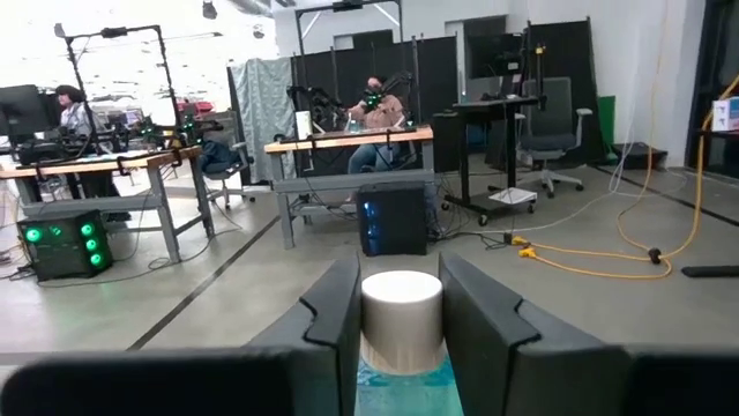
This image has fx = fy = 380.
camera-to-spot at (84,215) distance: 9.3 feet
camera-to-spot at (448,222) distance: 10.4 feet
camera-to-spot at (502,215) distance: 10.5 feet
camera-to-spot at (642,201) distance: 10.4 feet
camera-to-spot at (163,394) distance: 0.1 feet
camera-to-spot at (575,298) distance: 6.3 feet
